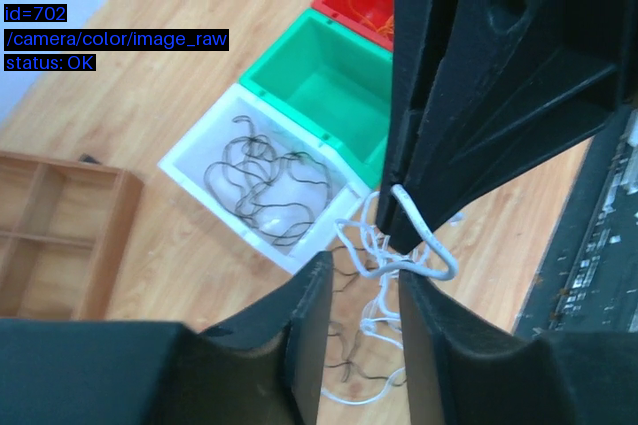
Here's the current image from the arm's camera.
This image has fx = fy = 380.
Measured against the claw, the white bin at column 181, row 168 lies left.
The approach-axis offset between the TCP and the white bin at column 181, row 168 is 21.0 centimetres.
